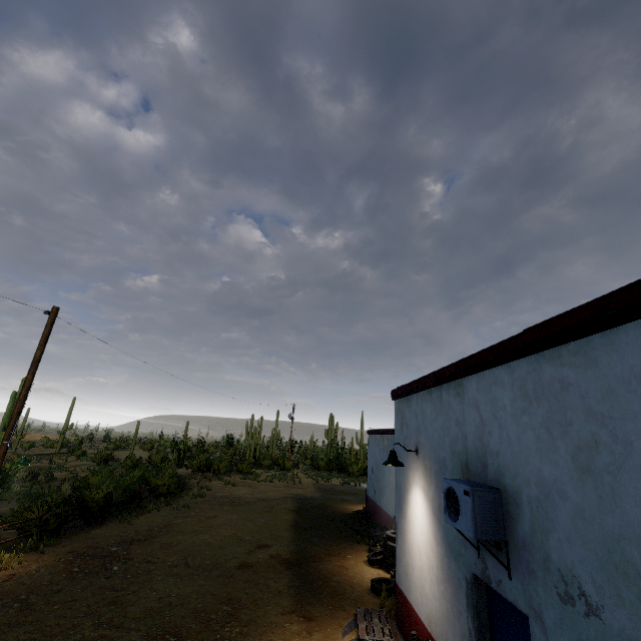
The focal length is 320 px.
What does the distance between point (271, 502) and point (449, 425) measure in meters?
16.7

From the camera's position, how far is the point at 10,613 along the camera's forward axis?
6.57m

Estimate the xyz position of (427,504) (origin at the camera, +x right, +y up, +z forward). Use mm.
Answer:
(1989, -3427, 5977)

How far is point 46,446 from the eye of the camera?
212ft

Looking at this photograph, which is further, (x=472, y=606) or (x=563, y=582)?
(x=472, y=606)

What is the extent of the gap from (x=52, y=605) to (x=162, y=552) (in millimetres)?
3540

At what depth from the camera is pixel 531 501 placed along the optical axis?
3391 mm

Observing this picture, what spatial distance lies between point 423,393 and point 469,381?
1.90 metres

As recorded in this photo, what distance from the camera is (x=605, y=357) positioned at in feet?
8.87

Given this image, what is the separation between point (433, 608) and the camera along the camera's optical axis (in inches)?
211

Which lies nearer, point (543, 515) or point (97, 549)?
point (543, 515)

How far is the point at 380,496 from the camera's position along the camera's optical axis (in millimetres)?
15062

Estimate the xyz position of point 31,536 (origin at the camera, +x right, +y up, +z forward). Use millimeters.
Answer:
(-9544, -7129, 10586)

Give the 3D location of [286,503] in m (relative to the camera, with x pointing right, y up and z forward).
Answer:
(-1.91, -10.40, 18.23)

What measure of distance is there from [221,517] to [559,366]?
1578 centimetres

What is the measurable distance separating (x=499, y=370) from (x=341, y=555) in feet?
33.2

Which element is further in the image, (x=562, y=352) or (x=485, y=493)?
(x=485, y=493)

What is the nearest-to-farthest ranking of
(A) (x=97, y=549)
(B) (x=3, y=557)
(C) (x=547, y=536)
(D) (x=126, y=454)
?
1. (C) (x=547, y=536)
2. (B) (x=3, y=557)
3. (A) (x=97, y=549)
4. (D) (x=126, y=454)

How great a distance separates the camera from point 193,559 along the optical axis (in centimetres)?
959

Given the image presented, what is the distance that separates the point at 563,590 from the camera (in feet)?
9.53

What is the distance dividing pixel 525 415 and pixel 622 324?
147 centimetres

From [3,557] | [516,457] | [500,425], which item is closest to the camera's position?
[516,457]

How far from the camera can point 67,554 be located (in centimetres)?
988
